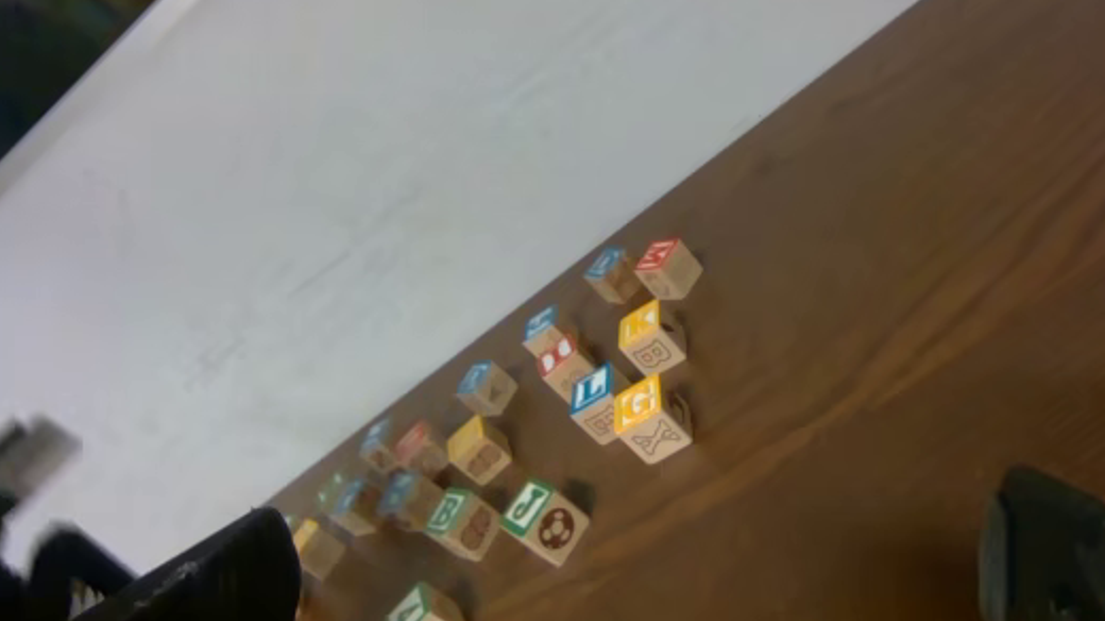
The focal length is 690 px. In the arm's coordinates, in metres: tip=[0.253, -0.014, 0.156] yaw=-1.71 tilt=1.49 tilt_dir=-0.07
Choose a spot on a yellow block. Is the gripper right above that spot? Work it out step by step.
Yellow block: at (638, 398)
Going straight down, the gripper lands: below the picture
Error right in the picture ≈ -0.084 m
Error up in the picture ≈ 0.222 m
Picture right, in the arm's axes = (cos(yaw), sin(yaw)) = (cos(-1.71), sin(-1.71)) = (-0.139, -0.990)
Picture up, in the arm's axes = (-sin(yaw), cos(yaw)) = (0.990, -0.139)
Move = error right * picture right + error up * picture up = -0.084 * (-0.139, -0.990) + 0.222 * (0.990, -0.139) = (0.231, 0.052) m
New position = tip + move = (0.253, -0.014) + (0.231, 0.052) = (0.484, 0.038) m
Length of the move = sqrt(0.231^2 + 0.052^2) = 0.237 m
Lined up (within 0.02 m)? 0.237 >= 0.02, so no
